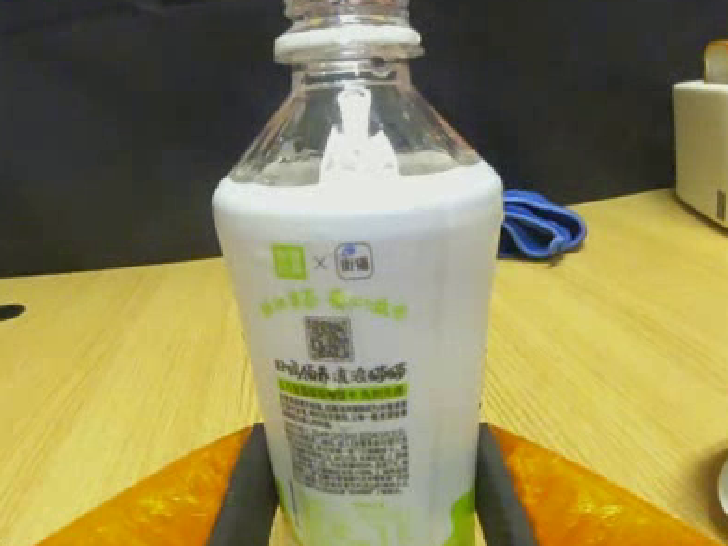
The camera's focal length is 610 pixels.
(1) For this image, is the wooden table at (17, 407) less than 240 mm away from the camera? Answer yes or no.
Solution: No.
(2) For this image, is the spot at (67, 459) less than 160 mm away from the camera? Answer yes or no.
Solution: No.
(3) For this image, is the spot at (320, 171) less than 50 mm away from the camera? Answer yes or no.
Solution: No.
